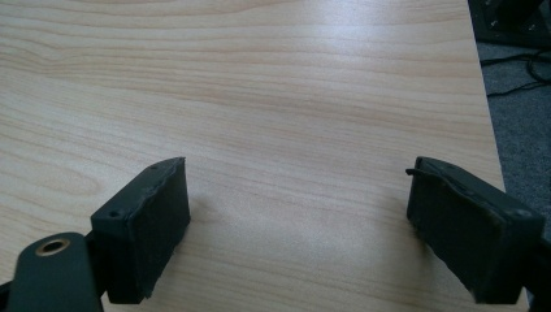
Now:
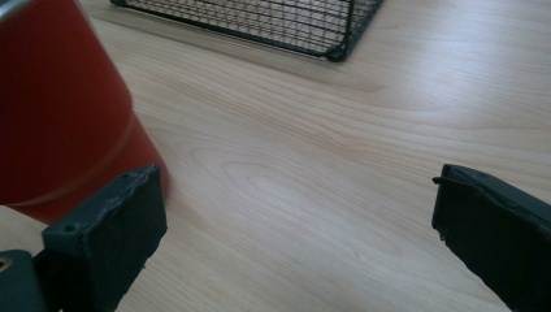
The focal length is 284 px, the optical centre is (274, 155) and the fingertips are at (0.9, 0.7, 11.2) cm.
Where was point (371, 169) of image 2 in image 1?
[87, 86]
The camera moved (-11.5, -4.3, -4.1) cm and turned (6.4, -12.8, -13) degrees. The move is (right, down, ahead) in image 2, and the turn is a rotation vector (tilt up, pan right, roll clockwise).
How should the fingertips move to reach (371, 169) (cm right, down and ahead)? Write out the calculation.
Same point in image 1: (87, 86)
Lens distortion: small
Without the rotation = (87, 86) rotated by (-6.4, 12.8, 13) degrees = (184, 96)
Disparity in x = 184 - 371 = -187 px
Pixels from centre = 184 - 274 = -90 px
Depth = (focal length * move right - pixels from centre * move ahead) / disparity = (284 * (-11.5) - (-90) * (-4.1)) / (-187) = (-3266 - 369) / (-187) = -3635 / (-187) = 19.4 cm
Right of the camera = (x - centre x) * depth / focal length = (371 - 274) * 19.4 / 284 = 6.6 cm
Down from the camera = (y - centre y) * depth / focal length = (169 - 155) * 19.4 / 284 = 1.0 cm
Offset = (right, down, depth) - fingertips = (6.6, 1.0, 19.4) - (0.9, 0.7, 11.2) = (5.7, 0.3, 8.2) cm
Would the fingertips close on that exact spot? no
